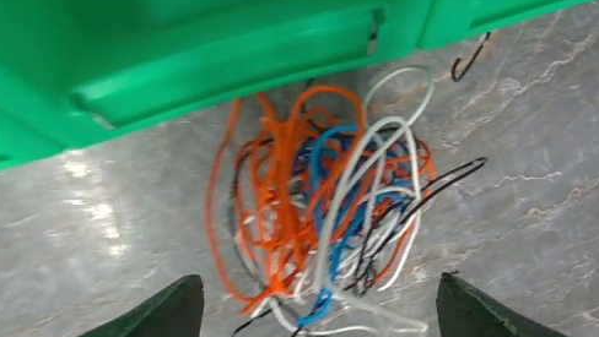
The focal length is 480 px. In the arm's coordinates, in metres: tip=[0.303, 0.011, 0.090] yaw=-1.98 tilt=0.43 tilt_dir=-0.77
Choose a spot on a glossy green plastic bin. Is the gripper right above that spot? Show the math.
Glossy green plastic bin: pixel (77, 39)
Going straight down, the gripper lands at: (297, 216)
Error right in the image ≈ -0.073 m
Error up in the image ≈ 0.068 m
Image right, in the arm's axes = (cos(yaw), sin(yaw)) = (cos(-1.98), sin(-1.98)) = (-0.398, -0.917)
Image up, in the arm's axes = (-sin(yaw), cos(yaw)) = (0.917, -0.398)
Move = error right * image right + error up * image up = -0.073 * (-0.398, -0.917) + 0.068 * (0.917, -0.398) = (0.091, 0.040) m
Target = tip + move = (0.303, 0.011) + (0.091, 0.040) = (0.394, 0.051) m
Distance to move = sqrt(0.091^2 + 0.040^2) = 0.099 m
Lined up (within 0.02 m)? 0.099 >= 0.02, so no
